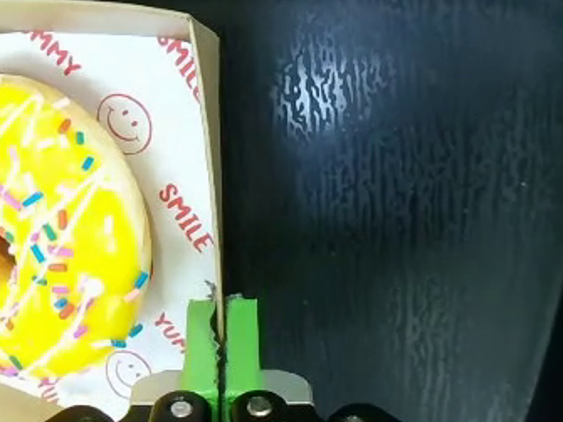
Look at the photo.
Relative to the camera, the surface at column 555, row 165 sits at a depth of 154 millimetres.
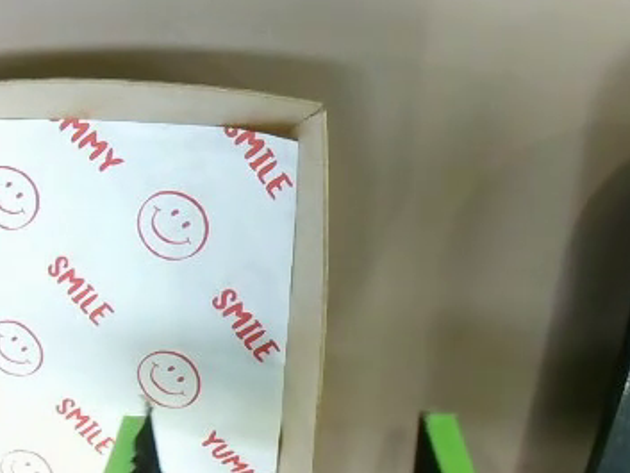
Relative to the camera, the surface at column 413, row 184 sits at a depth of 148 millimetres.
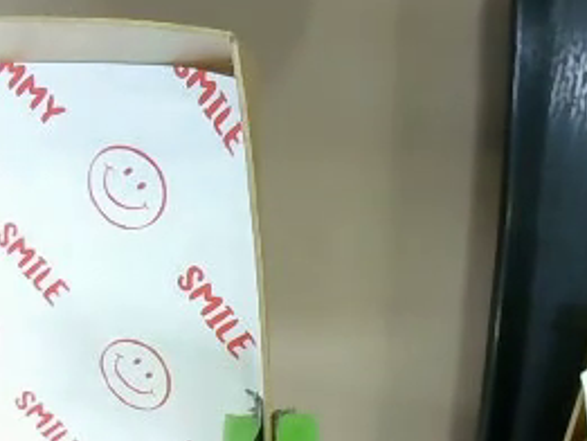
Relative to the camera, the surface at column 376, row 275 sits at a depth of 314 millimetres.
